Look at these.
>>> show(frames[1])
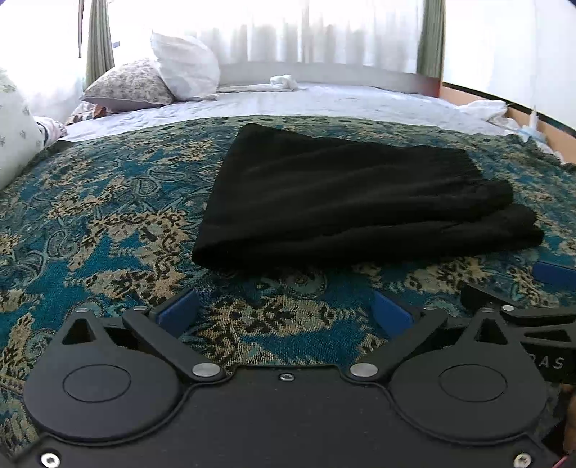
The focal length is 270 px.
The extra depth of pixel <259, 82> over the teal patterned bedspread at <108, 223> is 124 cm.
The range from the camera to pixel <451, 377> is 5 cm.
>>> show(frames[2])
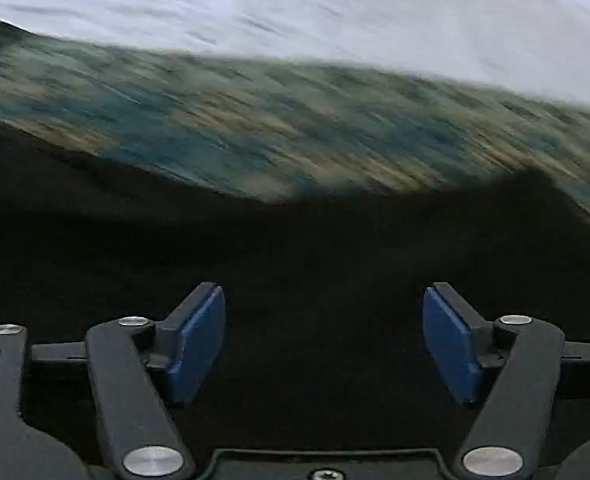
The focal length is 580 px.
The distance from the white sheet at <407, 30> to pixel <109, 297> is 58 cm.
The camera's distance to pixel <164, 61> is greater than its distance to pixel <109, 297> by 28 cm.
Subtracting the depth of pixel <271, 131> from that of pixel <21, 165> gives -14 cm.
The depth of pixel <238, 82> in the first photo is 144 cm.
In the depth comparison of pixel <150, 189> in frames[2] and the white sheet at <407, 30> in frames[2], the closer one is pixel <150, 189> in frames[2].
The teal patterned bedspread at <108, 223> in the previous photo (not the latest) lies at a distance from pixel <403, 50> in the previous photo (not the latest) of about 189 cm.
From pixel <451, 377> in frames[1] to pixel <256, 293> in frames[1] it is 12 cm.
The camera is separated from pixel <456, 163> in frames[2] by 41 cm.
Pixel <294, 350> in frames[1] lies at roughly 12 cm from the camera.
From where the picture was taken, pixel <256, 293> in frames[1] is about 15 cm away.
